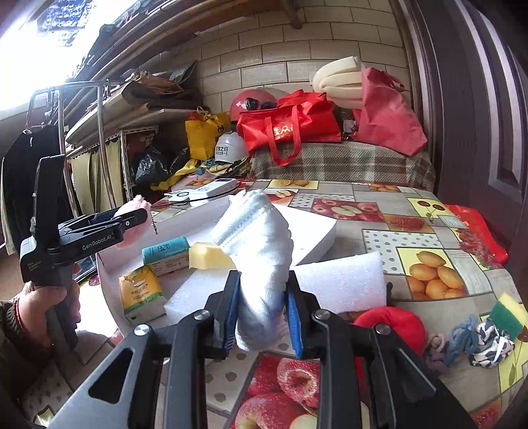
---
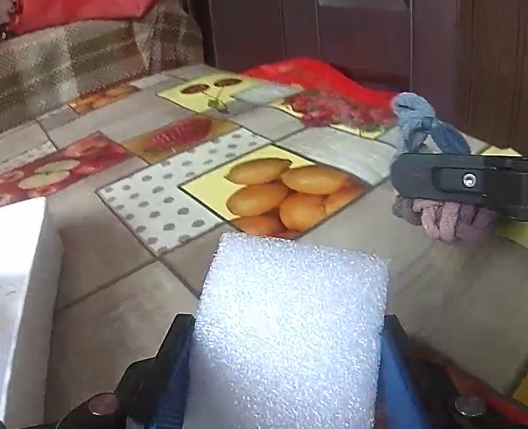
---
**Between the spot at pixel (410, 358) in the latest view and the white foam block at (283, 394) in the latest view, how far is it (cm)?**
3.3

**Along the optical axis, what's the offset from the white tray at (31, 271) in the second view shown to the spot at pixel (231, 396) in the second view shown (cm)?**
-9.9

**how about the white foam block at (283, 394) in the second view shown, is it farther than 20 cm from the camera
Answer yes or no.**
no

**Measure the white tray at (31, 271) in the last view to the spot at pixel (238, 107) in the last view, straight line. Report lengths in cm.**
34.3

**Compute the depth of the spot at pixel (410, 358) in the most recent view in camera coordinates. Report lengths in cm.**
9.4

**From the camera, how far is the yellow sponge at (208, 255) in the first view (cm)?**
22.2

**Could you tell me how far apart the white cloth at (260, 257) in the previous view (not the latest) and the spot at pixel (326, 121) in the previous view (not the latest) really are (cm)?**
73.8

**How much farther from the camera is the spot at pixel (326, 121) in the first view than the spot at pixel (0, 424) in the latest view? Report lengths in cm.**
60.7

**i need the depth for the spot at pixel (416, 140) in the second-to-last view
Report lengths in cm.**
50.4

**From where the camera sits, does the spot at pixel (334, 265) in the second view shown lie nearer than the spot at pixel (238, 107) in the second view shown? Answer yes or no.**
yes

